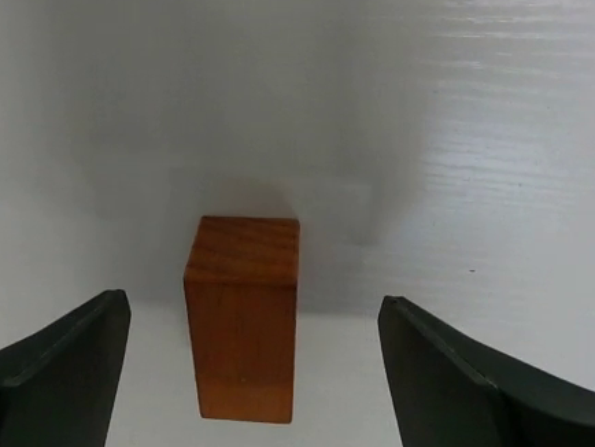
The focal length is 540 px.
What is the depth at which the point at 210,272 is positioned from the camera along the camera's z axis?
139 mm

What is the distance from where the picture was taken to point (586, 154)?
14.7 cm

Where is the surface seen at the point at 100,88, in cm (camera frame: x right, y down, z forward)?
(-5.2, -3.5, 13.8)

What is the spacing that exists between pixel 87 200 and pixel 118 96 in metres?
0.036

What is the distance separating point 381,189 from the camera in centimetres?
15.4

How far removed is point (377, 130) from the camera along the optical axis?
0.472ft

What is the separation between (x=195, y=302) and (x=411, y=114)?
7.5 cm

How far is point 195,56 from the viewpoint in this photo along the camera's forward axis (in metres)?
0.133

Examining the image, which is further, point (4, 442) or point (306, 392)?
point (306, 392)

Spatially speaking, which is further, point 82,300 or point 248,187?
point 82,300

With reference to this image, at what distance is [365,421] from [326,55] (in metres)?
0.147

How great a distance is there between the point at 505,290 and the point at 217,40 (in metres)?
0.116

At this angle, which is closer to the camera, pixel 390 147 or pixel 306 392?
pixel 390 147

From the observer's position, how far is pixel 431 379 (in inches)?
4.13

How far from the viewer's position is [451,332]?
11.0 centimetres

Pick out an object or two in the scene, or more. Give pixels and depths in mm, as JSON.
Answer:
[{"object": "reddish-brown rectangular block", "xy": [244, 314], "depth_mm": 143}]

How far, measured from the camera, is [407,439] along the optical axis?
12.1 centimetres

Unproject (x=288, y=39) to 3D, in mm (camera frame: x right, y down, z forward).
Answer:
(-2, -45, 131)
